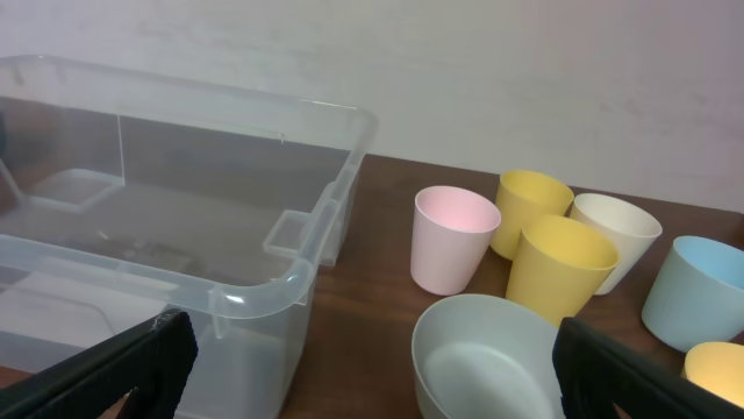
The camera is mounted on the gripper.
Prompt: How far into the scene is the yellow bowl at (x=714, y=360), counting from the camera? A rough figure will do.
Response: about 273mm

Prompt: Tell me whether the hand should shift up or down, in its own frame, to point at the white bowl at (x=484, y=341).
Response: down

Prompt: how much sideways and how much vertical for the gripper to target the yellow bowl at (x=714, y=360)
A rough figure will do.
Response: right: 251mm, then down: 143mm

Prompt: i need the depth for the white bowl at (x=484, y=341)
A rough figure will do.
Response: about 303mm

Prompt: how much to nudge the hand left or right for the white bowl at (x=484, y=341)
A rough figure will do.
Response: right: 92mm

